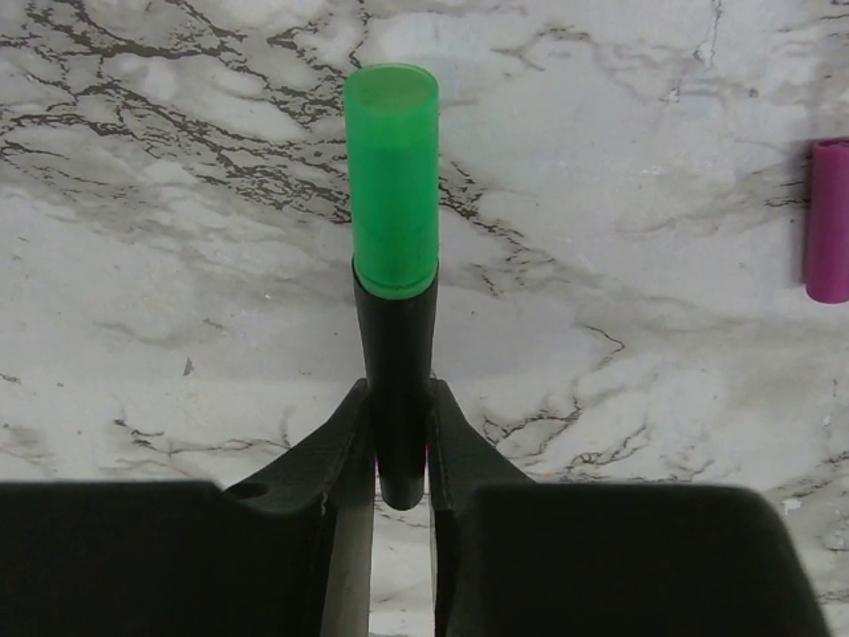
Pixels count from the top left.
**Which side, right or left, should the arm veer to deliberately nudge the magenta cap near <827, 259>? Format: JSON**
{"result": "right"}

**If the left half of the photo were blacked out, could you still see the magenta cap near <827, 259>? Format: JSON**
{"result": "yes"}

